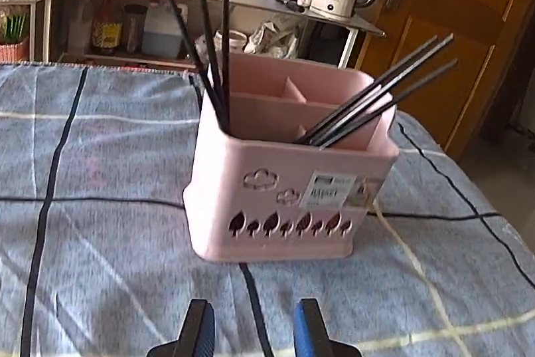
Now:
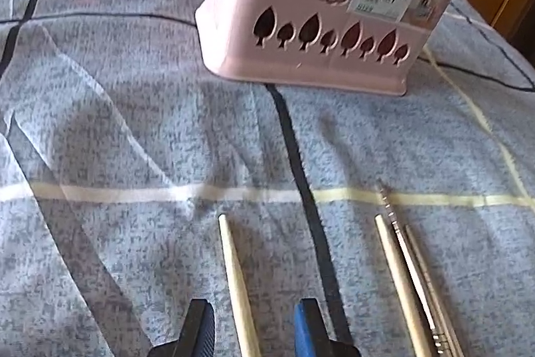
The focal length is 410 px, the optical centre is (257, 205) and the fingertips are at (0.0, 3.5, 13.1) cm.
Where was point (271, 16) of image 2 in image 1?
[242, 217]
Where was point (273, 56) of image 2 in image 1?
[245, 242]
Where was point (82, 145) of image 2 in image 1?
[113, 325]
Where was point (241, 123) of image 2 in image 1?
[222, 303]
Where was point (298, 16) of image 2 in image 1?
[262, 215]
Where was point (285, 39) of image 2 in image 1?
[253, 230]
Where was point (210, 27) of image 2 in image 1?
[196, 217]
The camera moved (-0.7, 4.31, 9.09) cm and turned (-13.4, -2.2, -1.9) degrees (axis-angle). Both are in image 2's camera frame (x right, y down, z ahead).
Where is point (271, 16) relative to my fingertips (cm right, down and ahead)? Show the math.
In image 1: (242, 217)
Lens distortion: too large to triangulate
Depth ≈ 21.3 cm
Right of the camera ≈ 0.8 cm
Down from the camera ≈ -10.7 cm
Offset = (right, down, depth) − fingertips = (0.8, -10.7, 21.3) − (0.0, 3.5, 13.1) = (0.8, -14.2, 8.2) cm
Between the fingers? no
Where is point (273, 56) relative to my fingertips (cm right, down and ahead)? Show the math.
In image 1: (245, 242)
Lens distortion: too large to triangulate
Depth ≈ 23.6 cm
Right of the camera ≈ 1.0 cm
Down from the camera ≈ -9.0 cm
Offset = (right, down, depth) − fingertips = (1.0, -9.0, 23.6) − (0.0, 3.5, 13.1) = (1.0, -12.5, 10.5) cm
Between the fingers? no
